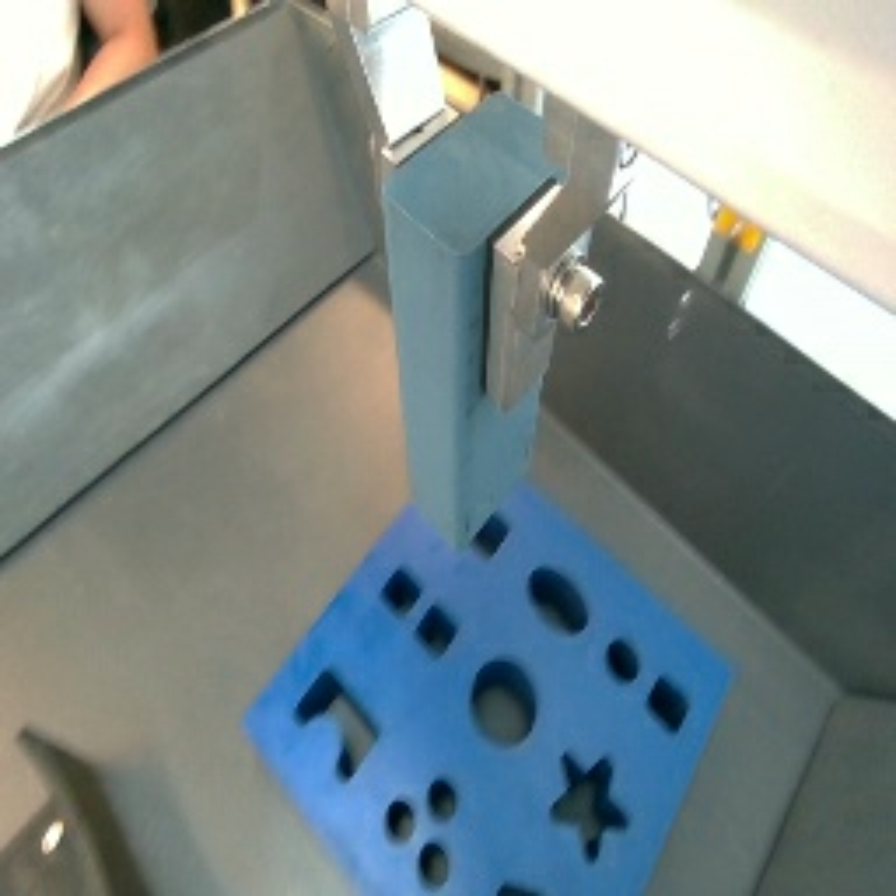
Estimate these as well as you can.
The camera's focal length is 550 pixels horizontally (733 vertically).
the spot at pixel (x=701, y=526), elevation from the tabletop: 0.8 inches
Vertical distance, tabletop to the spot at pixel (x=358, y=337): 0.0 inches
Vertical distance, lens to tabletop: 15.9 inches
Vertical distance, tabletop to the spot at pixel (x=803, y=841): 0.7 inches
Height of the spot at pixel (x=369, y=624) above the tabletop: 1.9 inches
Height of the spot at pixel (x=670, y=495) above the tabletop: 0.8 inches
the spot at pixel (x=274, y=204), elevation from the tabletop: 3.0 inches
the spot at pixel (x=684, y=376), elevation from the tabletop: 3.8 inches
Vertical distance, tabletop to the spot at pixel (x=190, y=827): 0.0 inches
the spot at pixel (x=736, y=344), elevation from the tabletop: 5.3 inches
